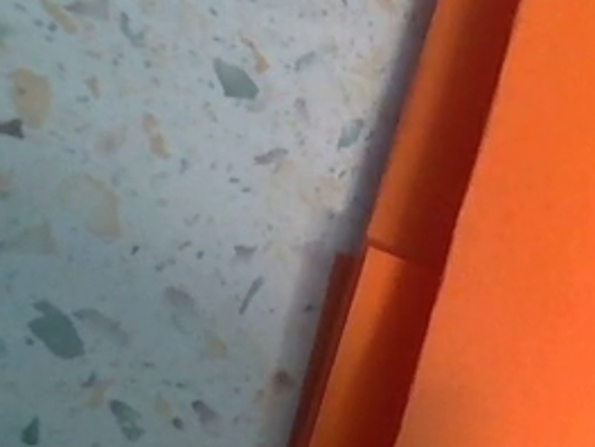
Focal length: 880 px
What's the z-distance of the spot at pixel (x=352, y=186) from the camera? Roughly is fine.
From the viewpoint of this photo, the spot at pixel (x=352, y=186) is 0.09m away.
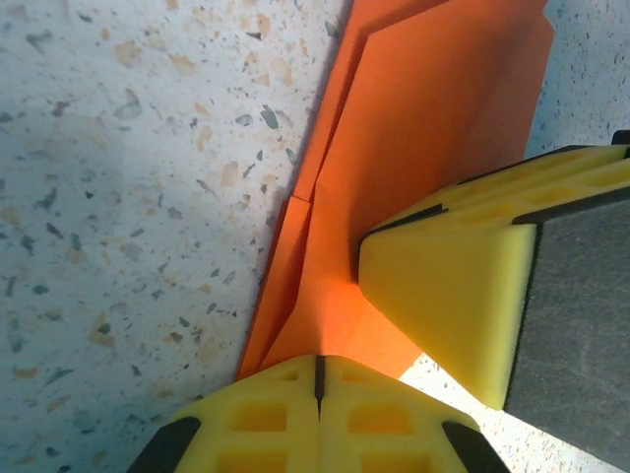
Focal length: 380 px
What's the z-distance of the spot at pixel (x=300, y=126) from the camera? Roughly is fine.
From the viewpoint of this photo, the spot at pixel (x=300, y=126) is 0.08m away.
